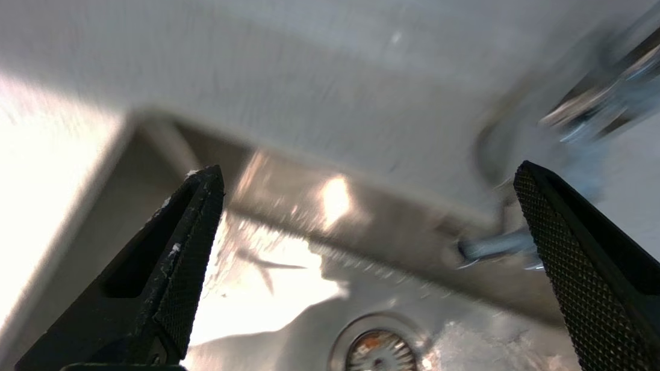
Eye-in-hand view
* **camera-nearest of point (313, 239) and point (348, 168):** point (348, 168)
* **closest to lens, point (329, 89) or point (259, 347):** point (329, 89)
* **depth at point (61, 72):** 11 inches
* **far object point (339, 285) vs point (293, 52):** point (339, 285)
